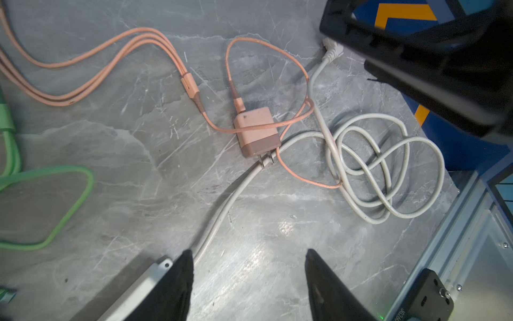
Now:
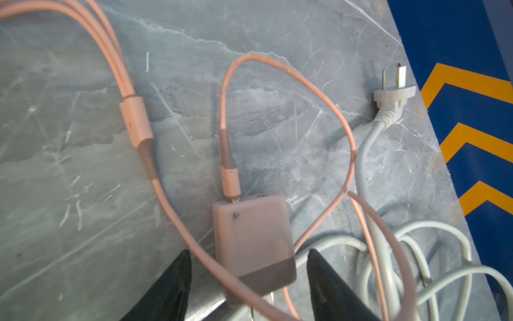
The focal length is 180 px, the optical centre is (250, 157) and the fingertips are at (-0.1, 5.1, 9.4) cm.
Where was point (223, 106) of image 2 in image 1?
[228, 69]
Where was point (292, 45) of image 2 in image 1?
[261, 24]
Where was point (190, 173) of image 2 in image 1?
[219, 108]
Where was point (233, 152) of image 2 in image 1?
[238, 94]
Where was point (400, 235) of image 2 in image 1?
[348, 124]
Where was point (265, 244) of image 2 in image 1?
[261, 128]
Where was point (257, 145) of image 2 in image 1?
[251, 88]
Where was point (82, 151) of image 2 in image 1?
[170, 105]
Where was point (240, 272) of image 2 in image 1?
[251, 140]
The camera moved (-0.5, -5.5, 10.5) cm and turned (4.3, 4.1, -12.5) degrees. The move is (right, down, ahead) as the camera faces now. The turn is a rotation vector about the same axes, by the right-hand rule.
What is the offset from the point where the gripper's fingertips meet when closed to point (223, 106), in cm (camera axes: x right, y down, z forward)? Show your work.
Match in image 1: (228, 69)
Lens distortion: small, but non-square pixels can throw off triangulation
Depth ≈ 11.9 cm
Right of the camera ≈ -1.8 cm
Down from the camera ≈ -3.1 cm
Offset = (right, down, depth) - fingertips = (-1.8, -3.1, 11.9) - (-0.1, 5.1, 9.4) = (-1.7, -8.2, 2.5) cm
Between the fingers? no
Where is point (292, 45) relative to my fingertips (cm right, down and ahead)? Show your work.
Match in image 1: (261, 24)
Lens distortion: small, but non-square pixels can throw off triangulation
Depth ≈ 15.2 cm
Right of the camera ≈ 3.6 cm
Down from the camera ≈ -8.8 cm
Offset = (right, down, depth) - fingertips = (3.6, -8.8, 15.2) - (-0.1, 5.1, 9.4) = (3.7, -13.9, 5.8) cm
Between the fingers? no
